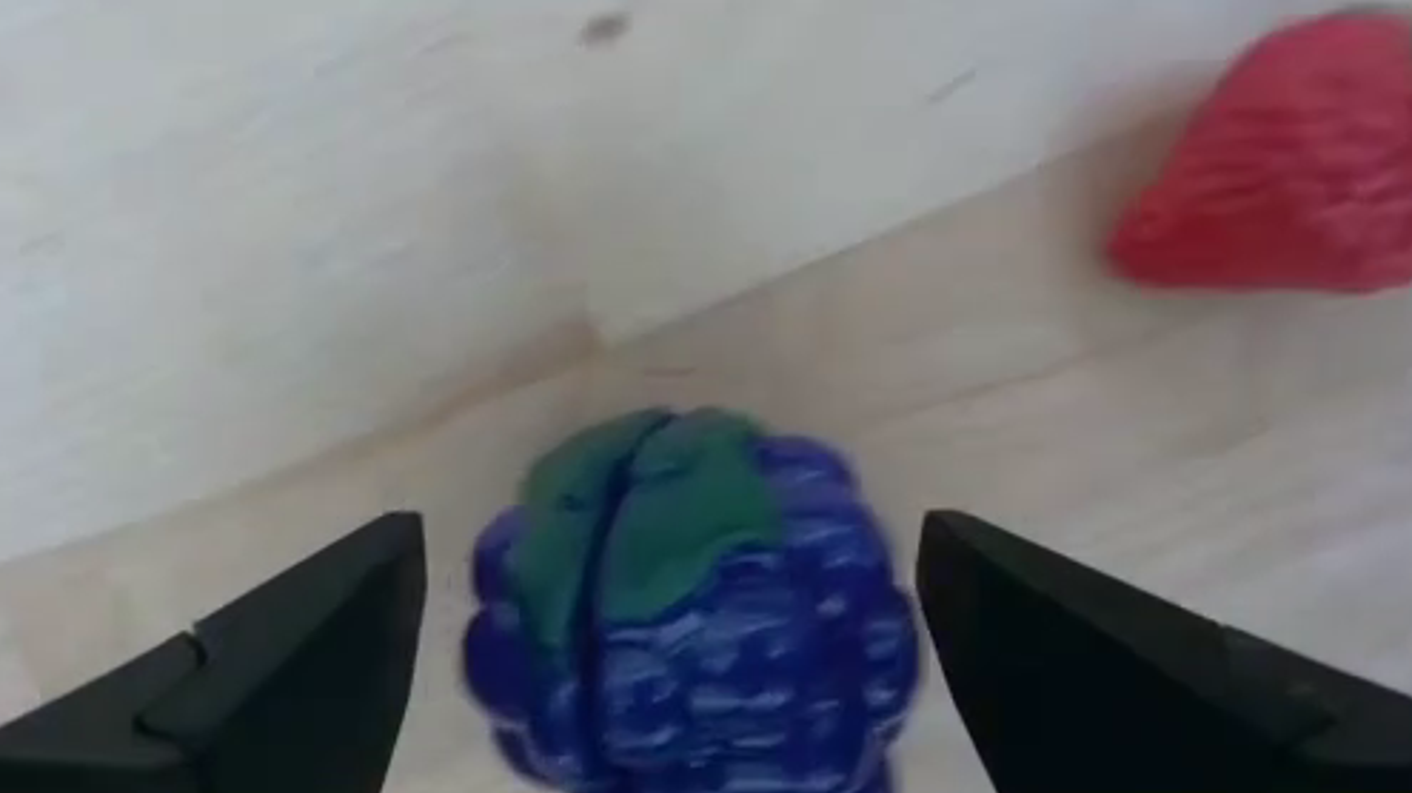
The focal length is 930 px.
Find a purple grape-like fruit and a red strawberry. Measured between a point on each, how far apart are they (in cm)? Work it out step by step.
Purple grape-like fruit: pixel (703, 663), depth: about 8.8 cm
Red strawberry: pixel (1302, 158), depth: about 9.5 cm
Gap in the image plane: about 8.1 cm
Depth gap = 9.5 - 8.8 = 0.7 cm
Straight-line distance = sqrt(gap in the image plane^2 + depth gap^2) = sqrt(8.1^2 + 0.7^2) = 8.1 cm
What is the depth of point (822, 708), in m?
0.090
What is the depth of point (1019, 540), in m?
0.095
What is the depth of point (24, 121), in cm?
11.5
